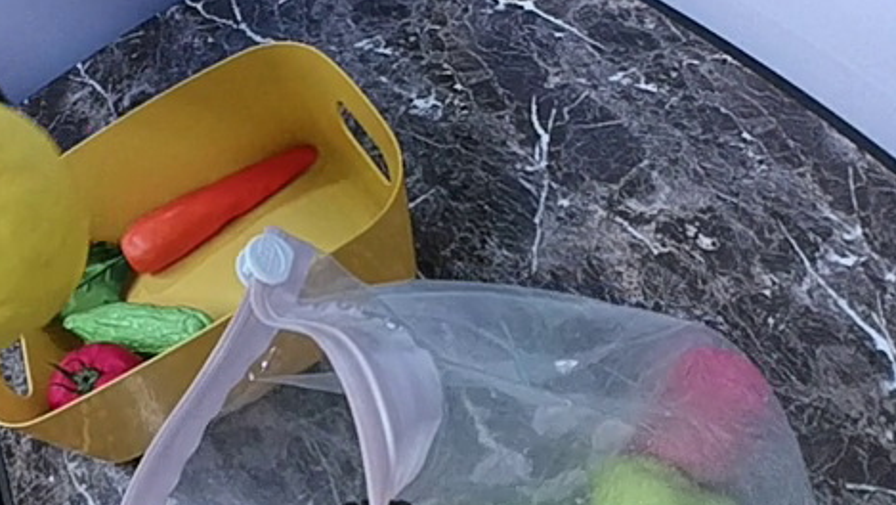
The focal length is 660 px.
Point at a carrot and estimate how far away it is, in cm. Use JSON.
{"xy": [159, 238], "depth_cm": 49.3}
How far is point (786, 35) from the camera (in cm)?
47.6
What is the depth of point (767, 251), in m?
0.40
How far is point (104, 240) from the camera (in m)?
0.51
